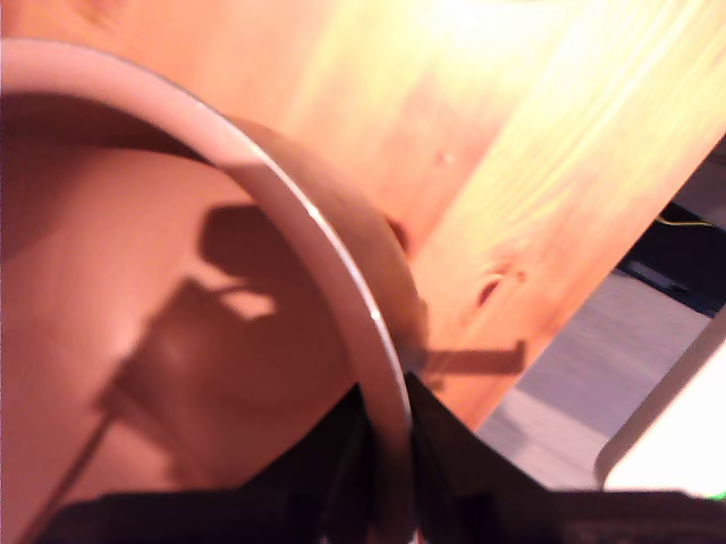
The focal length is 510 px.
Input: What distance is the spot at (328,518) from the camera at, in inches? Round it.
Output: 3 in.
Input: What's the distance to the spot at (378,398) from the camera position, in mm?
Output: Roughly 103 mm from the viewpoint.
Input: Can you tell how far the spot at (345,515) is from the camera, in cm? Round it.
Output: Looks like 9 cm.
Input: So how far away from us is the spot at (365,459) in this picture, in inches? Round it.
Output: That's 4 in.
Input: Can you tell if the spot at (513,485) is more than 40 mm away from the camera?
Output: yes
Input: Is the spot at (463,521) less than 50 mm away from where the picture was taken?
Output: no
